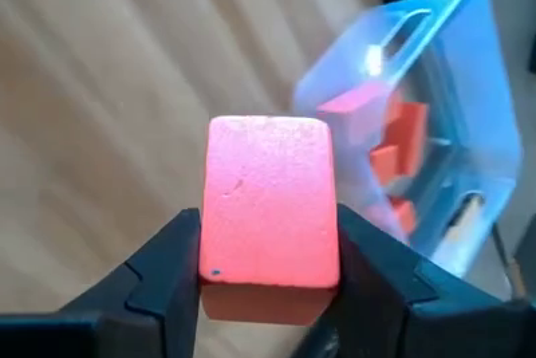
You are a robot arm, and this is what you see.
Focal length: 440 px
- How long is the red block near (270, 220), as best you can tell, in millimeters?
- 47mm
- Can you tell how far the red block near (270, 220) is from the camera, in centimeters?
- 9.1cm
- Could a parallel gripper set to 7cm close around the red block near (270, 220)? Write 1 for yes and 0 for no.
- 1
